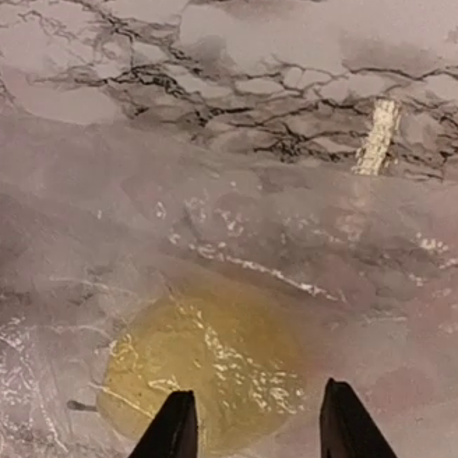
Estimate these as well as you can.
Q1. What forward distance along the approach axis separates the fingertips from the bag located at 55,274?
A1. About 12.3 centimetres.

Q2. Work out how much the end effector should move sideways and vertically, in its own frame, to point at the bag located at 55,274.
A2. 10.3 centimetres to the left, 6.7 centimetres down.

